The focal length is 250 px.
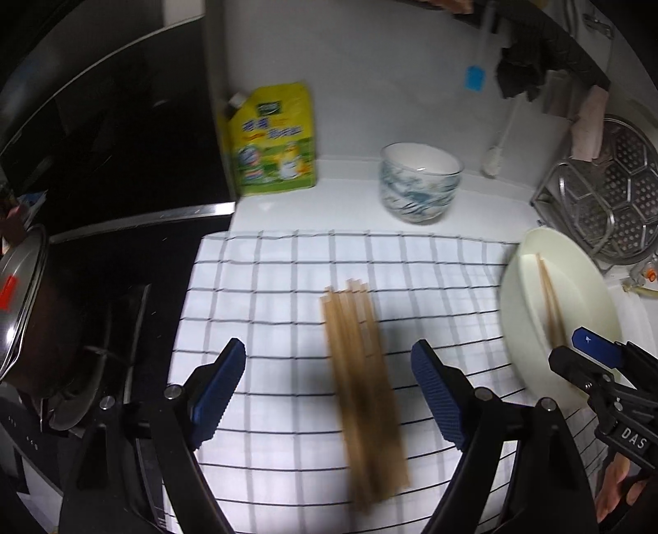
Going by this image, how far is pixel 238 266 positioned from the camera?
0.294m

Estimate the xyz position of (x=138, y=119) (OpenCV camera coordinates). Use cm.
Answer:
(-24.8, -20.5, 20.9)

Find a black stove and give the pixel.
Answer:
(82, 288)

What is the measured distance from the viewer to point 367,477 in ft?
0.588

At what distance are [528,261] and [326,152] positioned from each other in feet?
1.253

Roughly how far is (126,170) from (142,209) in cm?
8.4

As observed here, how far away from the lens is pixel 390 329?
27.0 cm

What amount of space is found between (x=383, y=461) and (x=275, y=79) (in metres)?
0.484

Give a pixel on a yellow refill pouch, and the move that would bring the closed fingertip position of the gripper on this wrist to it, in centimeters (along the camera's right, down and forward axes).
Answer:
(276, 140), offset (-7.8, -23.9, 20.5)

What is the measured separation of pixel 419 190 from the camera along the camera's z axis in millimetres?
294

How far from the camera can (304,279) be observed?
29.6 centimetres

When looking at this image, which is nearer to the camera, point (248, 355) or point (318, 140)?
point (248, 355)

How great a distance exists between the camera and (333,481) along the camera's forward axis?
0.581ft

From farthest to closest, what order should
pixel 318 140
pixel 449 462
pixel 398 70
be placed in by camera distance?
pixel 318 140 > pixel 398 70 > pixel 449 462

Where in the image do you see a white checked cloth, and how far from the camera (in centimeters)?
[280, 288], 28.8 centimeters

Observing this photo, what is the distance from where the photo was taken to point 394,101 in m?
0.312

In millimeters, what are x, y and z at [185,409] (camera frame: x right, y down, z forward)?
(-46, 44, 64)

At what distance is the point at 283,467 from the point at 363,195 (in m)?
0.393

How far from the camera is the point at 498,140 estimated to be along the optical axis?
35.2 centimetres

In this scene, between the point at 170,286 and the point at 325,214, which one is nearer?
the point at 170,286

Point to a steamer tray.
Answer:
[613, 197]
